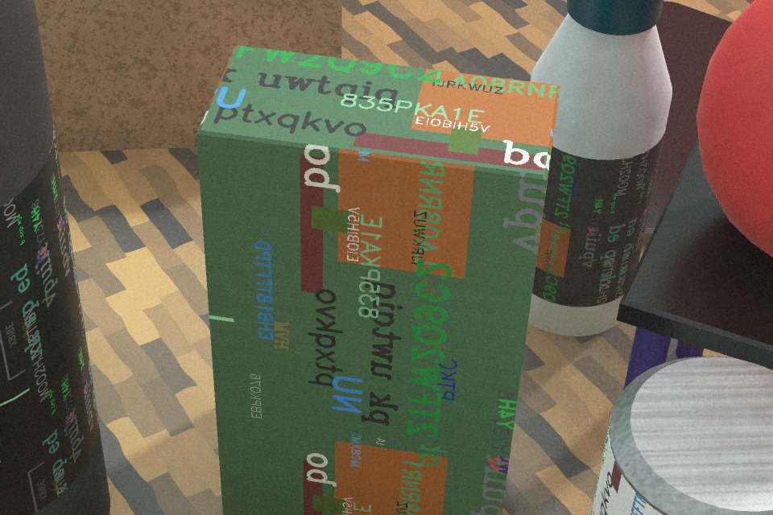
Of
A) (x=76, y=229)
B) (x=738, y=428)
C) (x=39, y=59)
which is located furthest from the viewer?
(x=76, y=229)

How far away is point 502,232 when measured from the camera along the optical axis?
0.362 metres

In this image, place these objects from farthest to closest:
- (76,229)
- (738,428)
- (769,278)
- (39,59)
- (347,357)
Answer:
(76,229), (347,357), (769,278), (39,59), (738,428)

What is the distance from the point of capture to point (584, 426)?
502 mm

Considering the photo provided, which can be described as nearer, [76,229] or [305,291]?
[305,291]

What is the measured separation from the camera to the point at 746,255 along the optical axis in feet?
1.256

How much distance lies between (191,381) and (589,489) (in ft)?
0.465

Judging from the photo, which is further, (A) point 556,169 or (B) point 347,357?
(A) point 556,169

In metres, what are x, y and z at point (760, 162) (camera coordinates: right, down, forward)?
(0.087, -0.022, 0.341)

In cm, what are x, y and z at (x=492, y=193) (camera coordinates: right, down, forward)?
(2.6, -1.5, 35.4)

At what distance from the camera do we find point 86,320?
53.2cm

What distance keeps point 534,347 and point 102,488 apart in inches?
6.49

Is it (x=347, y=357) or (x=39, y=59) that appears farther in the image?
(x=347, y=357)

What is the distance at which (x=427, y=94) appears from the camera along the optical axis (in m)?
0.371

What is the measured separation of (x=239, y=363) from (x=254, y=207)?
0.059m

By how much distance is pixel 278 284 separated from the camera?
38.7cm

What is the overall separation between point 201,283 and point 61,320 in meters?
0.158

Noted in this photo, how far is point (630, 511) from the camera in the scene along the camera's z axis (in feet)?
1.056

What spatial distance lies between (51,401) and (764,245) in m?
0.193

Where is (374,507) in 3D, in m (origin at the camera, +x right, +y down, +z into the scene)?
(-0.004, 0.076, 0.443)

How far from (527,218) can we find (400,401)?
0.078 metres

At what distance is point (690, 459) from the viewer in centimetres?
31.8

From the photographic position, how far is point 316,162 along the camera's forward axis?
357 mm
